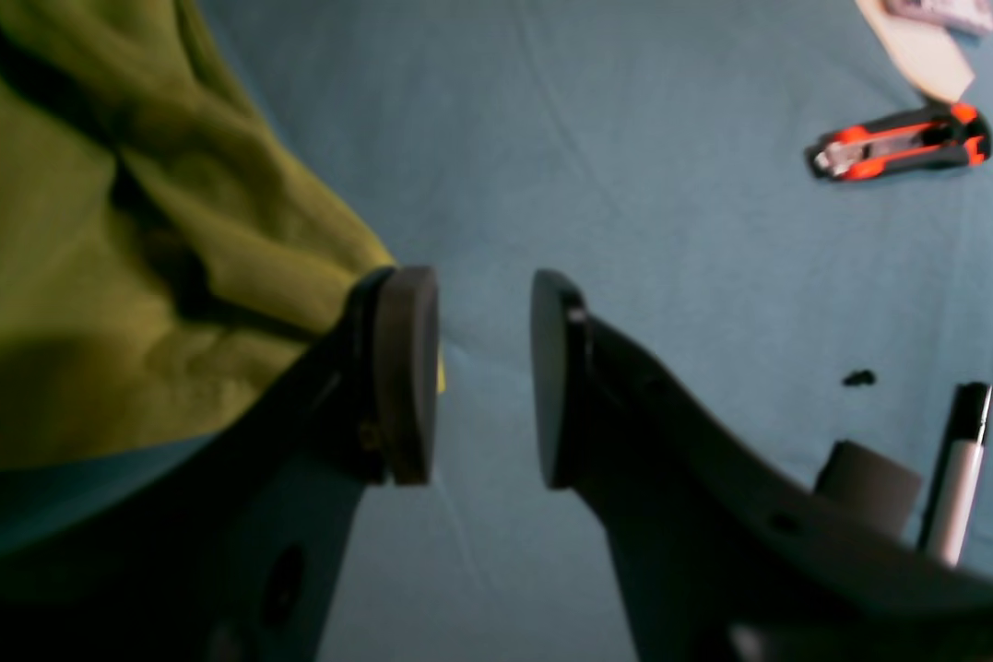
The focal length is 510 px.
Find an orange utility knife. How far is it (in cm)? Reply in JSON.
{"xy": [902, 148], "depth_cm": 30.7}
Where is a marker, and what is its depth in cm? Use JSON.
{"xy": [958, 471], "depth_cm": 30.0}
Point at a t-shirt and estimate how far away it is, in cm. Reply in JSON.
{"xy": [27, 276], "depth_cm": 15.4}
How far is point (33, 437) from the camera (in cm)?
15.2
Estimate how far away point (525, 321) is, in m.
0.229
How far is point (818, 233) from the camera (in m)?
0.293
